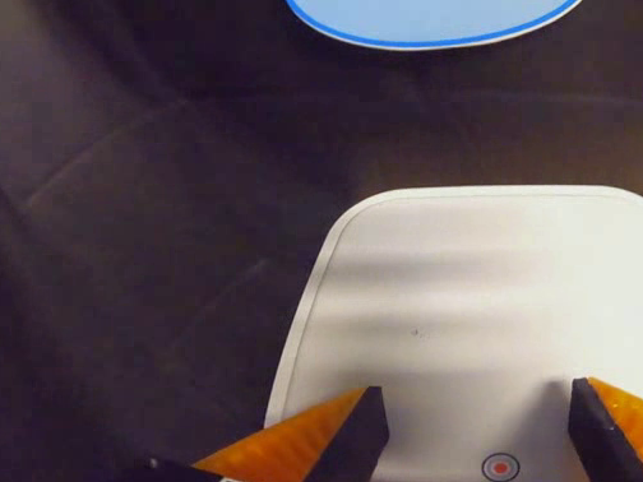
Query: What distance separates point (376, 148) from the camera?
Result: 49.0 cm
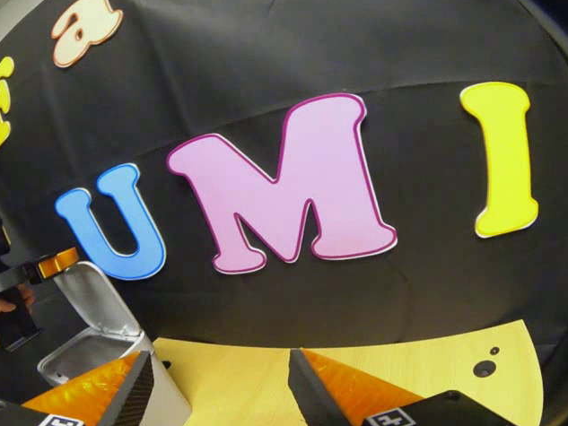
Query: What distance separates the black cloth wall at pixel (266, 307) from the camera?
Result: 63.9 cm
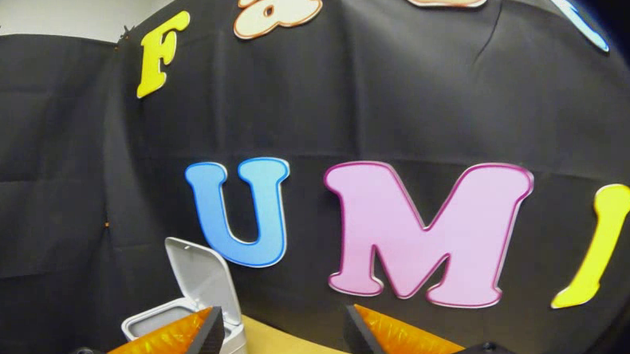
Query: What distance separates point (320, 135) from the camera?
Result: 51.0 cm
